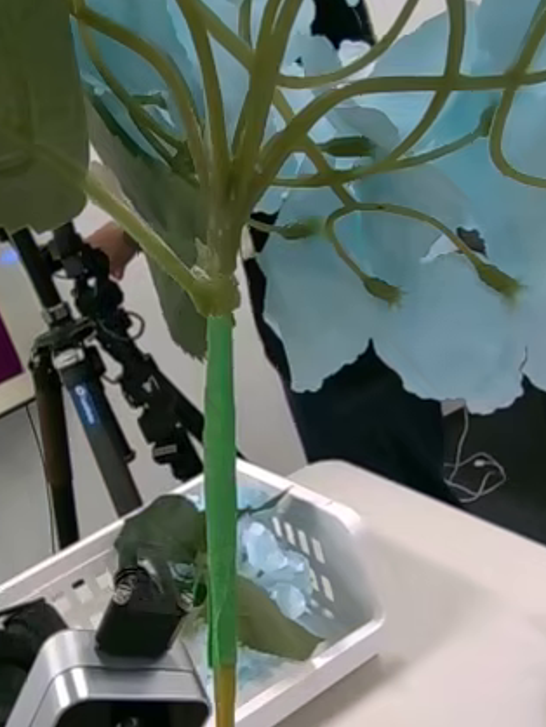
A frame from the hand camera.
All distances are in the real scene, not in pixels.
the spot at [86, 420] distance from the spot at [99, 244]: 0.241m
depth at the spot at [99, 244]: 0.907m
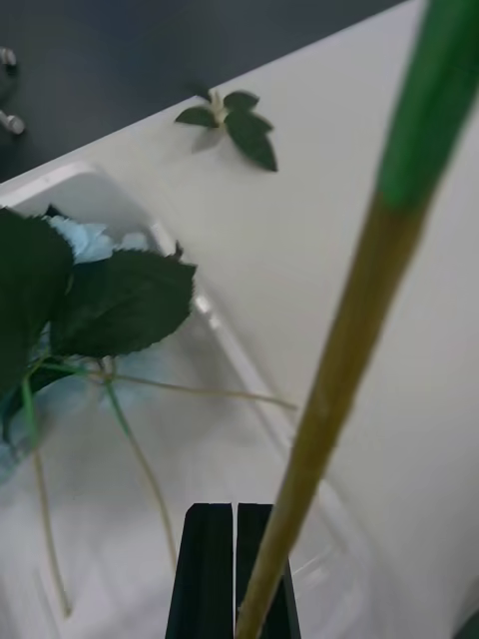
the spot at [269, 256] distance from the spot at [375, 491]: 0.235m
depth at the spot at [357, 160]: 0.436m
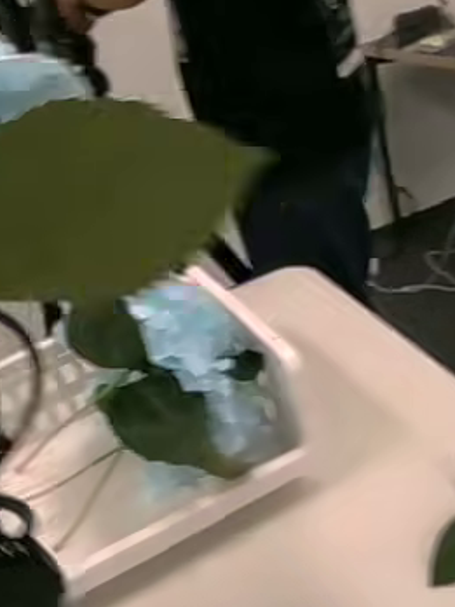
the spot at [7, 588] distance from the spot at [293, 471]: 0.370m
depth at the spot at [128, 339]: 0.599m
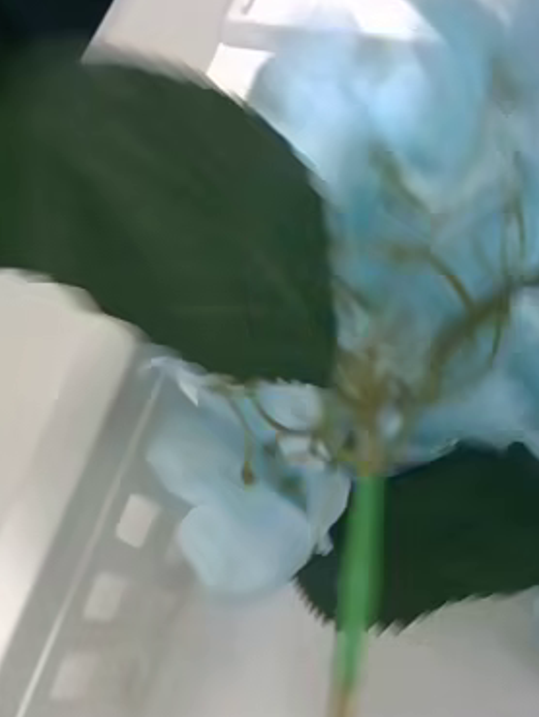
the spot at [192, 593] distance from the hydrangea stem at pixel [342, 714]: 0.070m
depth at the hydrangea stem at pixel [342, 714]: 0.254m
